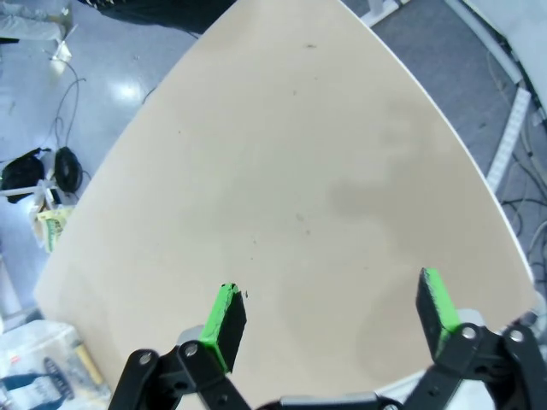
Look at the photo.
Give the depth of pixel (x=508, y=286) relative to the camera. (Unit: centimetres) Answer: 35.0
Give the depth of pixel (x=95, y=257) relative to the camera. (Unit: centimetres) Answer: 54.6
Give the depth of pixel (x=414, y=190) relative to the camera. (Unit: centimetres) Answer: 37.6
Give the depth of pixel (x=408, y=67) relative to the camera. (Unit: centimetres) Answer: 109.4
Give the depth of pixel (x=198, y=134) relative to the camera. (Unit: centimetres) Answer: 44.4
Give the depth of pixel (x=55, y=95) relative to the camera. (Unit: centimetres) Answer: 169.8
